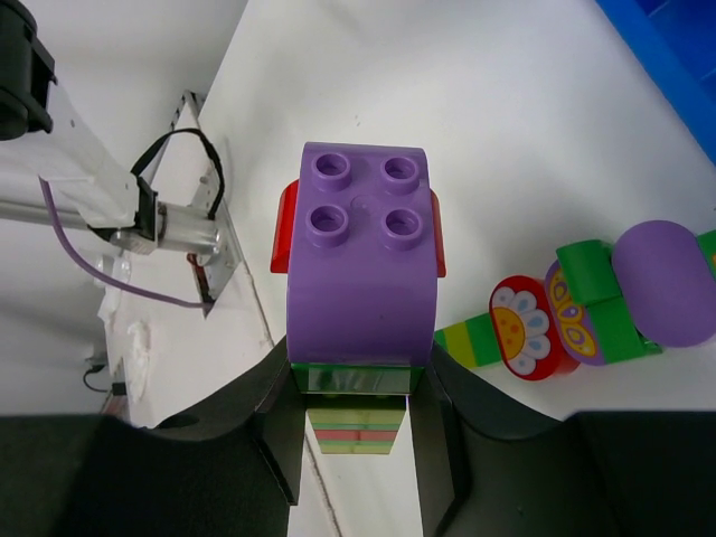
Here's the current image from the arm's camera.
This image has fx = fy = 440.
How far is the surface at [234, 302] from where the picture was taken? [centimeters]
58.6 cm, roughly.
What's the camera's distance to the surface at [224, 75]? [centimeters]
That's 70.3 cm.
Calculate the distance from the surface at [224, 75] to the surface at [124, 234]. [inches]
It's about 12.8 in.
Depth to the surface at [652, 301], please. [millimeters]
About 211 mm from the camera.
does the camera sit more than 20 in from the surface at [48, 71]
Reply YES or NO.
NO
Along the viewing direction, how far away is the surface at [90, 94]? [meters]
About 0.765 m from the camera.
